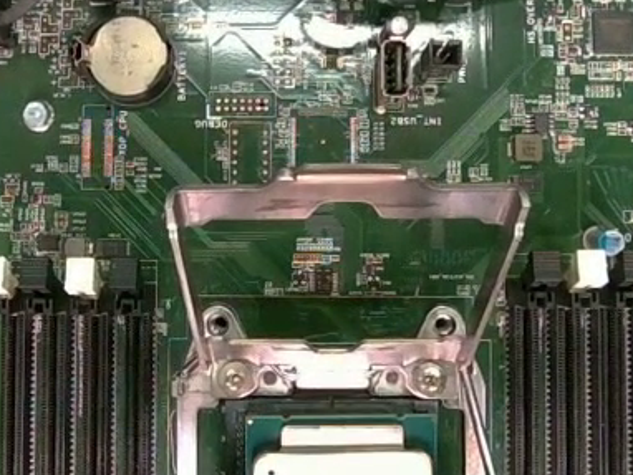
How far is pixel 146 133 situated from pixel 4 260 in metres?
0.05

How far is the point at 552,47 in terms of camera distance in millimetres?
168

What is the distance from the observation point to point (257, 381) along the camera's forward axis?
6.20 inches

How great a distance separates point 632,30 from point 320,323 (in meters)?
0.11

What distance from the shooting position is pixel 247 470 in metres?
0.15

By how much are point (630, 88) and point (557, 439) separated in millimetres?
90

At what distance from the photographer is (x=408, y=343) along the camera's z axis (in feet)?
0.53

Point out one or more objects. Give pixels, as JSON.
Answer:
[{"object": "cpu cover", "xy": [343, 197]}]

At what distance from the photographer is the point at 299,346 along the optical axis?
0.519 ft

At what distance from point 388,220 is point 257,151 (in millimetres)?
37

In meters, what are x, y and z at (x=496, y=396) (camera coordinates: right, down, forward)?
(0.044, 0.039, 0.163)

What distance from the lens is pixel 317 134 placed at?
16.5 centimetres

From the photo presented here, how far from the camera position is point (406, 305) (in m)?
0.17

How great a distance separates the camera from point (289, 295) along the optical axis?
164mm

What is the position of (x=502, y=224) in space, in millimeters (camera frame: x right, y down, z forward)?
(46, -3, 164)
